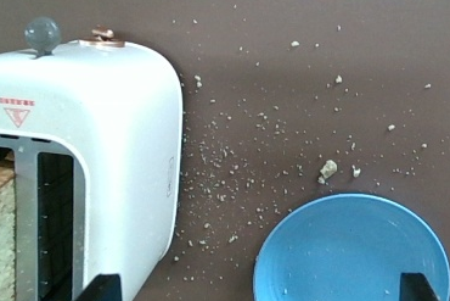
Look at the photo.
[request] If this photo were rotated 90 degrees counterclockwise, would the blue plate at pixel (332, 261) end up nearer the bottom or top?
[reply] top
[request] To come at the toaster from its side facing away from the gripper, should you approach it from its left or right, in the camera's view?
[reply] left
